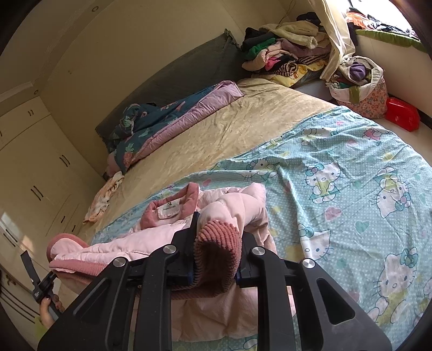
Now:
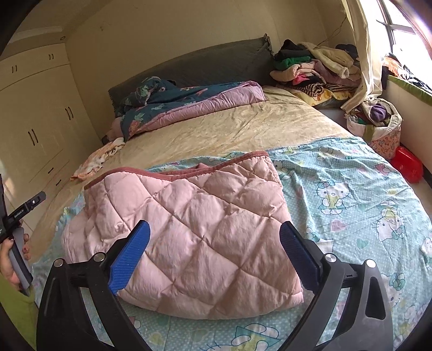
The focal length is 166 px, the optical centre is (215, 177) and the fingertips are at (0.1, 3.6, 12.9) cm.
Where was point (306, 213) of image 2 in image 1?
[296, 208]
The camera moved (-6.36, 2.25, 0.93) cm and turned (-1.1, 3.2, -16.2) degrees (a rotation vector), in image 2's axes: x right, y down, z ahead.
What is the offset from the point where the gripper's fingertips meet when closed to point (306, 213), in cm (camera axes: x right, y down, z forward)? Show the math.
Match in image 1: (296, 208)
Lens distortion: too large to triangulate
Depth ≈ 28.7 cm
Right of the camera ≈ 18.1 cm
Down from the camera ≈ 7.2 cm
From the fingertips = (right, down, depth) - fingertips = (18.1, 7.2, 28.7) - (0.1, 3.6, 12.9) = (18.0, 3.6, 15.8) cm
Is that point where the fingertips would close? no
